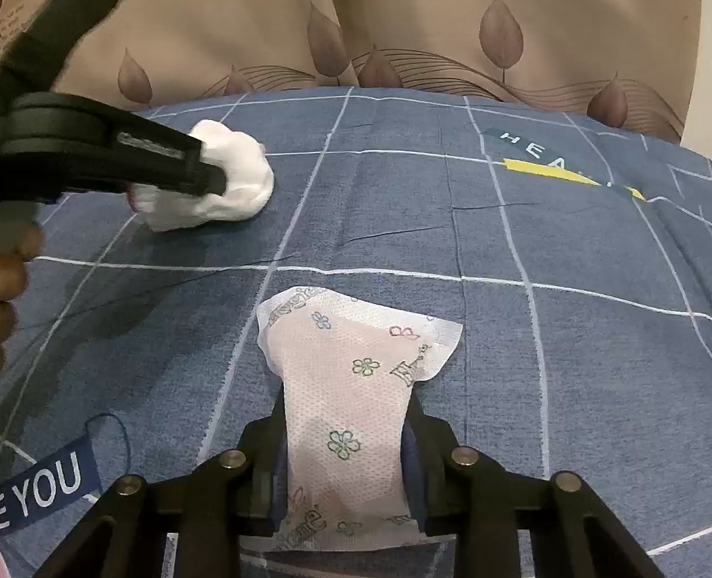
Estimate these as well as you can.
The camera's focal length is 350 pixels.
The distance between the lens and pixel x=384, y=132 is 26.8 centimetres.
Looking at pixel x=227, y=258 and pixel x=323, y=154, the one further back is pixel x=323, y=154.
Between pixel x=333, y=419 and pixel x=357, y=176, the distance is 17.0 centimetres.
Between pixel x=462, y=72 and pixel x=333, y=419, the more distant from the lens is pixel x=462, y=72.
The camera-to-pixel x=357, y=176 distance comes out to 22.2 centimetres.
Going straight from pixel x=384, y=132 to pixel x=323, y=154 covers 6.0 centimetres.
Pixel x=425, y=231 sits 18.4 centimetres from the camera.
